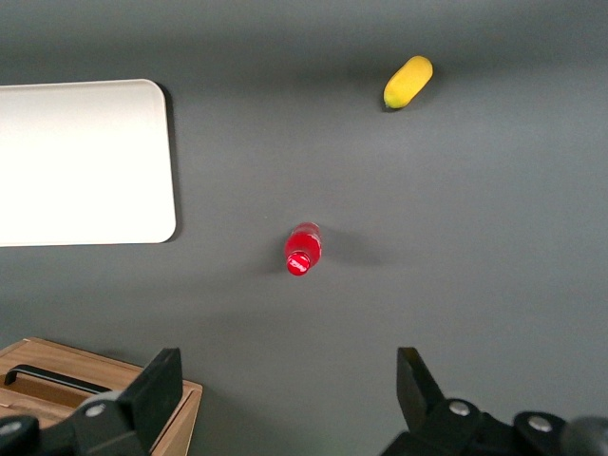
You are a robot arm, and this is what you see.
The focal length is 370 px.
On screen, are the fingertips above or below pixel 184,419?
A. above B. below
A
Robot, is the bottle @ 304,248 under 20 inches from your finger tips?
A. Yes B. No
A
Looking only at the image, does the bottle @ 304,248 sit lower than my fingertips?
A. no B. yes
A
